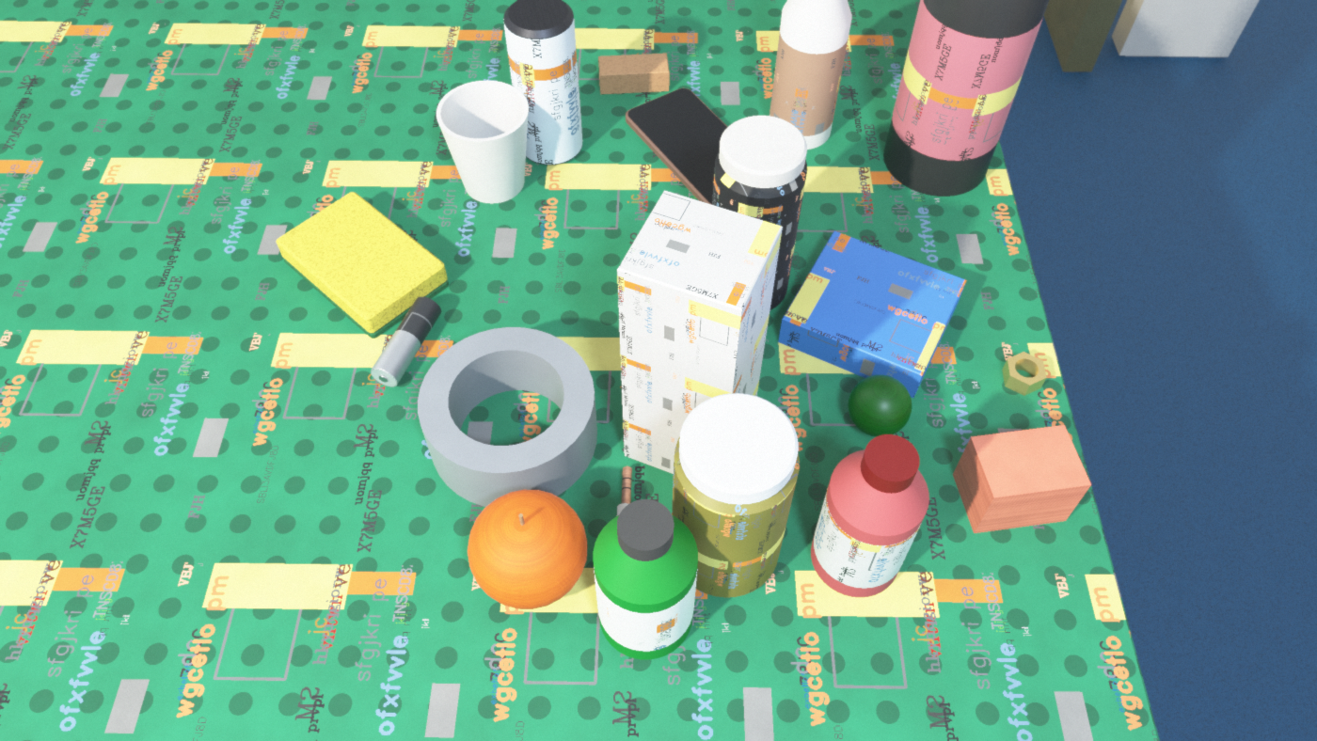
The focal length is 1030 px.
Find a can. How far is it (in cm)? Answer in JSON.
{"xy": [546, 76], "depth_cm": 78.9}
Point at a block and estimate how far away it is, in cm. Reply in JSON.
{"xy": [1020, 479], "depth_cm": 63.9}
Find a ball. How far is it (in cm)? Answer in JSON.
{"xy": [880, 405], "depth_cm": 68.2}
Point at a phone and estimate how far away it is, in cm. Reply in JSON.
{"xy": [681, 137], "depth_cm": 87.8}
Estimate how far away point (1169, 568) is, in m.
1.50
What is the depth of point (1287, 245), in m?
1.87
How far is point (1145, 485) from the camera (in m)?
1.58
